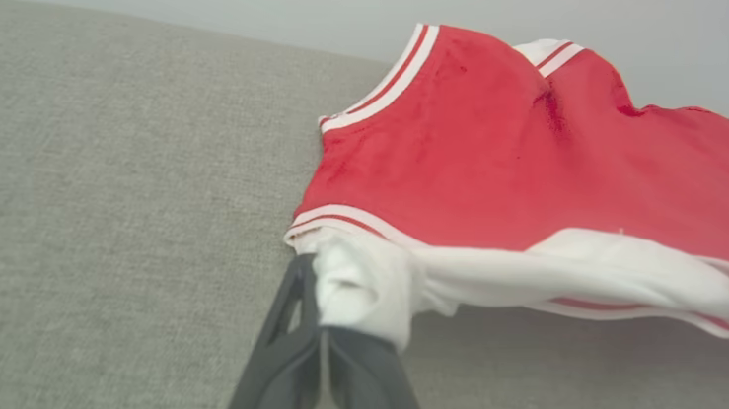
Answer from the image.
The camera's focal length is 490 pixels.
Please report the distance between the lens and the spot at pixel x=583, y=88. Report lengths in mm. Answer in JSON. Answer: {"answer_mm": 359}
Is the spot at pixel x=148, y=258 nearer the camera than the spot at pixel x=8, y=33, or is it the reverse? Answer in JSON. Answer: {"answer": "spot at pixel x=148, y=258"}
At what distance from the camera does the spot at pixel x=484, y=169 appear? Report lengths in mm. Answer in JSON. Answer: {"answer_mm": 266}
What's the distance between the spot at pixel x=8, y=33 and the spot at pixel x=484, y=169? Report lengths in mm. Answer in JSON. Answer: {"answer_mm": 305}
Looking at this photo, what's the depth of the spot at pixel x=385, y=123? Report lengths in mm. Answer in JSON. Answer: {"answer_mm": 273}
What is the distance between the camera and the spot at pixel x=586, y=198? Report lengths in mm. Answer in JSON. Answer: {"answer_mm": 263}
